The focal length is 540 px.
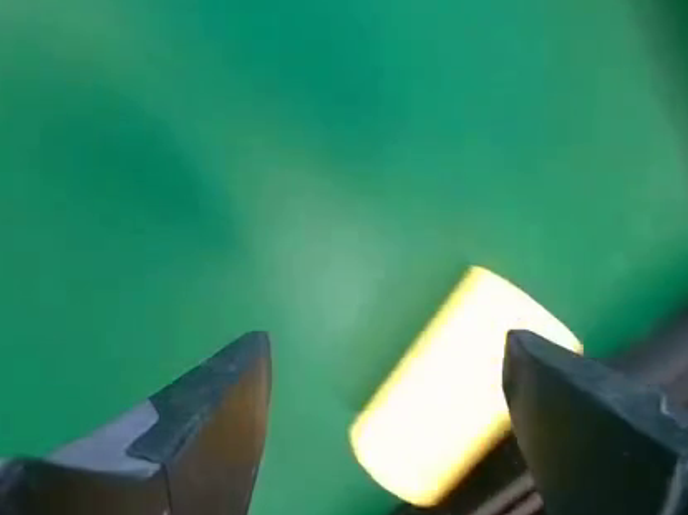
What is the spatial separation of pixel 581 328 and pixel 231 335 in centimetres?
11.3

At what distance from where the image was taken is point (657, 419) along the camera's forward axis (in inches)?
2.66

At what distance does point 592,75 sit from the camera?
0.447 ft

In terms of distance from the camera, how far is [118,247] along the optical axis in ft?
0.41

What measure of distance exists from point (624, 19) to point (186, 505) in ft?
0.46

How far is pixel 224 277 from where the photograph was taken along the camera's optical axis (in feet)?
0.45

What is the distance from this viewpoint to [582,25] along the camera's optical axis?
130 millimetres

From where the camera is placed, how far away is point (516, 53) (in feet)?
0.42

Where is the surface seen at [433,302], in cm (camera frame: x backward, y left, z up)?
(-15.6, -2.6, -1.3)

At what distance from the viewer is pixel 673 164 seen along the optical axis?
15.6cm

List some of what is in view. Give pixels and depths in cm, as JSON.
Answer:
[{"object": "cylinder", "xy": [455, 386], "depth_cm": 17.0}]

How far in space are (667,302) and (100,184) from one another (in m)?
0.18

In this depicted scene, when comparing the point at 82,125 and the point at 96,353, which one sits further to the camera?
the point at 96,353

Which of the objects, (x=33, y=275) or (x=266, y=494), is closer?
(x=33, y=275)

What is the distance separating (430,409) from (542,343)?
83 millimetres

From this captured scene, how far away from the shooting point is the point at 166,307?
0.14m

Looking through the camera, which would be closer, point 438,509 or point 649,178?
point 649,178

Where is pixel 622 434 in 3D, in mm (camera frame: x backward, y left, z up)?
(-67, -35, -22)
